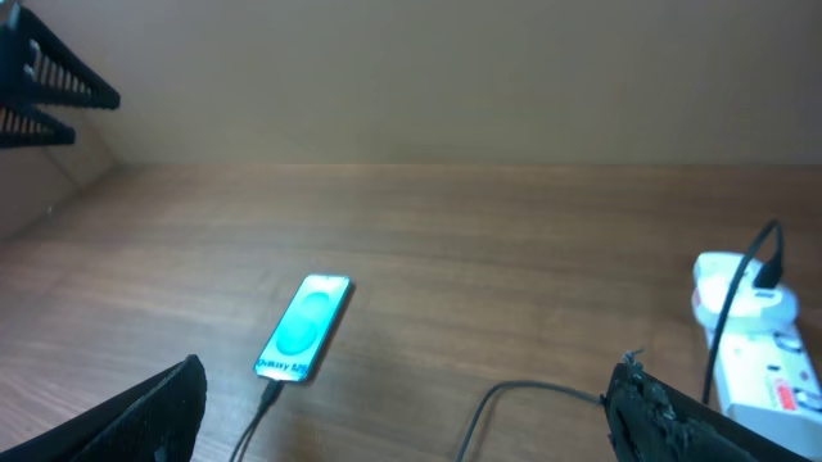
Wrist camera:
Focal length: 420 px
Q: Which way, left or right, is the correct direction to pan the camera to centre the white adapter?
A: right
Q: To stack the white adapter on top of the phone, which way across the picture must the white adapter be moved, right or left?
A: left
